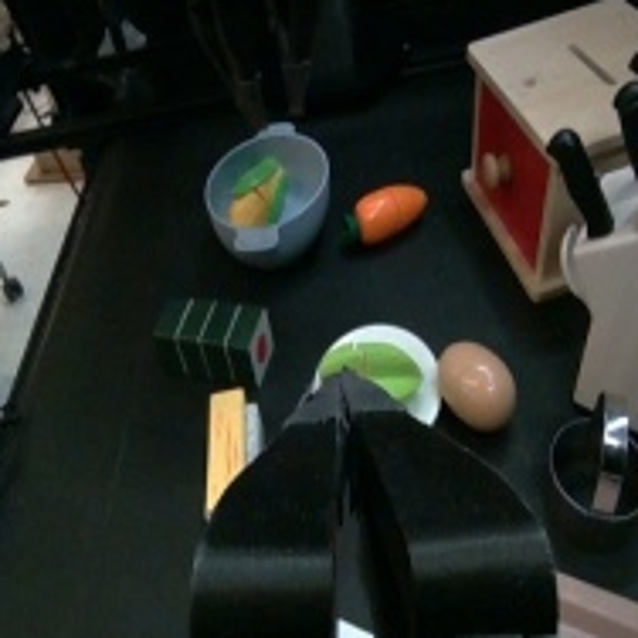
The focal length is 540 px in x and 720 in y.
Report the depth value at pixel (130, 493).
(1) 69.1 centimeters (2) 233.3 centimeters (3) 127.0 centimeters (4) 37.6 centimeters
4

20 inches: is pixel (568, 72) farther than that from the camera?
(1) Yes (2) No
2

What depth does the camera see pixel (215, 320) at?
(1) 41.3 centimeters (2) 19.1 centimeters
1

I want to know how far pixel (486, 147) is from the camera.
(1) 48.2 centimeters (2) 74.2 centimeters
1

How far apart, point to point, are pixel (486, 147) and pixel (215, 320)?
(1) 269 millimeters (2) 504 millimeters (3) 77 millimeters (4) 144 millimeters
1

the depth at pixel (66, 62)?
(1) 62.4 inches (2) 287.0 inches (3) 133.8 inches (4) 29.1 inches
4

